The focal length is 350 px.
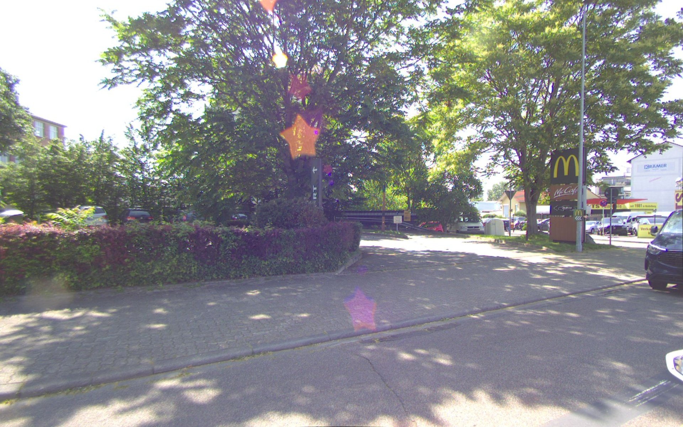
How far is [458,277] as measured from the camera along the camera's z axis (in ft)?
27.6

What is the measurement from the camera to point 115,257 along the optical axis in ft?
20.1

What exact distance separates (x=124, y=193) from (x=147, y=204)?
2183 millimetres

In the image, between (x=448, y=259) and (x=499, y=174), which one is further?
(x=499, y=174)

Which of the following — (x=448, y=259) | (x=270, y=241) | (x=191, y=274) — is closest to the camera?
(x=191, y=274)

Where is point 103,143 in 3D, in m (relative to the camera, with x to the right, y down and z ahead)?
(-18.20, -5.29, 26.52)

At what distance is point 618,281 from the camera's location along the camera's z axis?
8.92 meters

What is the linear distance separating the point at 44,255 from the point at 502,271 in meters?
9.88

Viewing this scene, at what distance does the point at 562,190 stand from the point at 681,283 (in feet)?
28.0

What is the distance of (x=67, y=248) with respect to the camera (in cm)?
576

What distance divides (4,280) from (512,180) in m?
19.3

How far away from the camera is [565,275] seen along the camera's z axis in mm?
9153

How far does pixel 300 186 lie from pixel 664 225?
1004 centimetres

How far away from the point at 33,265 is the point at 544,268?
11528 millimetres

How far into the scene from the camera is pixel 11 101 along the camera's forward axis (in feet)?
55.3

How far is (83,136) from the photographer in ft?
85.8

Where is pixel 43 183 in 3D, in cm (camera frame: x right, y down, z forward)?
(-2285, -239, 2660)

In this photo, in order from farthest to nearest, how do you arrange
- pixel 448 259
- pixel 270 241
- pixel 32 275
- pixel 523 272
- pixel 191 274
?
pixel 448 259, pixel 523 272, pixel 270 241, pixel 191 274, pixel 32 275

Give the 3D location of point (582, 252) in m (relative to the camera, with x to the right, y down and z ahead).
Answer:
(9.17, 1.35, 13.45)

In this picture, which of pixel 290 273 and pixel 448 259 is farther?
pixel 448 259

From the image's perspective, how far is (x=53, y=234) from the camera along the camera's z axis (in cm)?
571

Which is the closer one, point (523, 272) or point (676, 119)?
point (523, 272)

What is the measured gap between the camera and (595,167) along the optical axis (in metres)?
17.6
